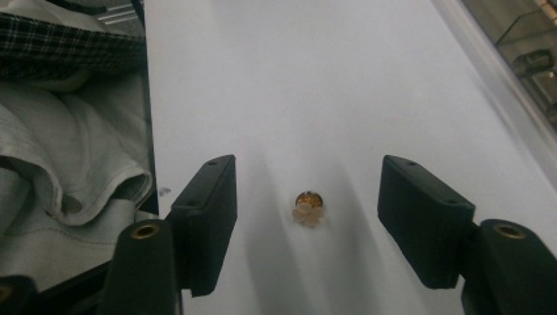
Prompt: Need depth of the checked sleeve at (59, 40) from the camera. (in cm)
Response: Roughly 14.6 cm.

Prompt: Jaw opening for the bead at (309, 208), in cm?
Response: Roughly 1.2 cm.

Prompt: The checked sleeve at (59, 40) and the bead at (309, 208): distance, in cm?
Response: Roughly 15.2 cm.

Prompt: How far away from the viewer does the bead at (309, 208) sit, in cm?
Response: Roughly 11.4 cm.

